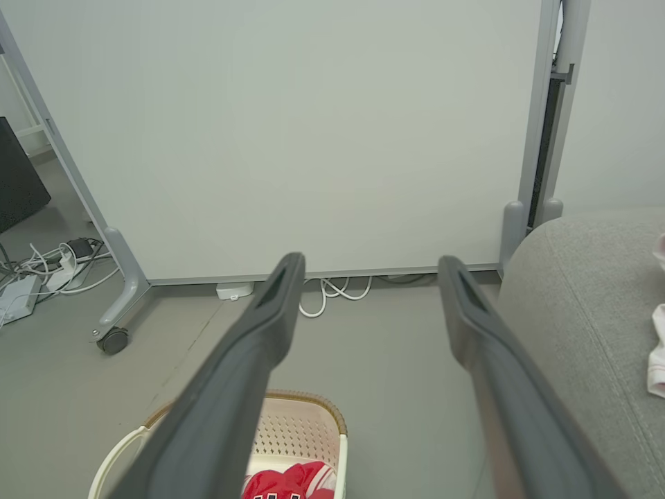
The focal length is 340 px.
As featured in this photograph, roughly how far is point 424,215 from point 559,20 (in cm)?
42.1

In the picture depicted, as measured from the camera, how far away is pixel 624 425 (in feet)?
0.687

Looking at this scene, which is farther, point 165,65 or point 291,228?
point 291,228

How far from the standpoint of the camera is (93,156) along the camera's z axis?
78.2 centimetres

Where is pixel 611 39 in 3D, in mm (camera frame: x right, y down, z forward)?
(464, -354, 493)

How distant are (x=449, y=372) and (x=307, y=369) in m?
0.290

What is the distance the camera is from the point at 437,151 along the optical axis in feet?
2.142

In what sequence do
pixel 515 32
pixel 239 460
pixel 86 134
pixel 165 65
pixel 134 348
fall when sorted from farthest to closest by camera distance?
pixel 134 348, pixel 86 134, pixel 165 65, pixel 515 32, pixel 239 460

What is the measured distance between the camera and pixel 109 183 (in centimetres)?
81.3

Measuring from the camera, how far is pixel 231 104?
2.195 feet

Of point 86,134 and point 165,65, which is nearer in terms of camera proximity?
point 165,65

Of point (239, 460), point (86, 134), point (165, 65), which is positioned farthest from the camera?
point (86, 134)

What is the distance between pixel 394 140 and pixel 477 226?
0.272m

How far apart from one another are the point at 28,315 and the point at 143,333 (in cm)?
44.7

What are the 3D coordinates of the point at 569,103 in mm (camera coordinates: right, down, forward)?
(431, -269, 562)

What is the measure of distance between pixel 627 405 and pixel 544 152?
556 millimetres

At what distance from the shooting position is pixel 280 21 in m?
0.577

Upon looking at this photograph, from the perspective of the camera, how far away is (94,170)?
802mm

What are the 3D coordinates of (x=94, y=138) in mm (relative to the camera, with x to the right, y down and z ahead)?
(-500, -233, 757)

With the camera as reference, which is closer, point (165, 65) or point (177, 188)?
point (165, 65)

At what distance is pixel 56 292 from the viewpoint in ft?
3.725

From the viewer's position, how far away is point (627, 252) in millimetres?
320

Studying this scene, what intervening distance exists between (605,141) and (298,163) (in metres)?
0.611
